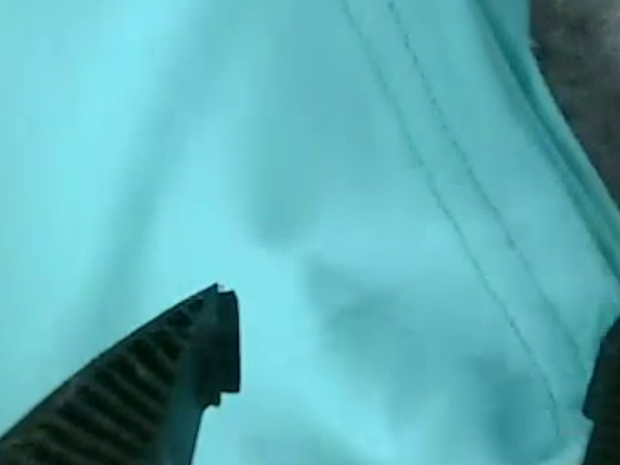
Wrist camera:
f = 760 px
what is distance of the teal shirt seen at column 177, row 121 to the camera
Tell me briefly. -> Maybe 5.9 inches.
How far is the surface at column 14, row 163 to the teal shirt seen at column 177, row 121? Tell me briefly. -> Estimated: 1.6 inches.
Is the surface at column 513, row 181 more than 8.7 inches from where the picture was taken? (Y/N) -> N
